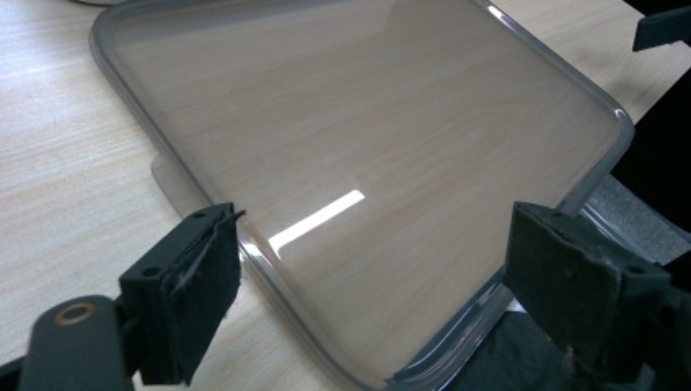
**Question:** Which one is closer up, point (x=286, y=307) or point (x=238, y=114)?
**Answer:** point (x=286, y=307)

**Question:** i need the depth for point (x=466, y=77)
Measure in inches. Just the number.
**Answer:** 10.3

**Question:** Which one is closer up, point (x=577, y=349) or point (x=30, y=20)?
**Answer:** point (x=577, y=349)

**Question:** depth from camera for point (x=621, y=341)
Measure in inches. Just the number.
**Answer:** 2.5

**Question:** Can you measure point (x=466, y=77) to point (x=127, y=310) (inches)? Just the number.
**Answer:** 10.2

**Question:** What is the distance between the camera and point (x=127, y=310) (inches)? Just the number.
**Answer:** 2.5

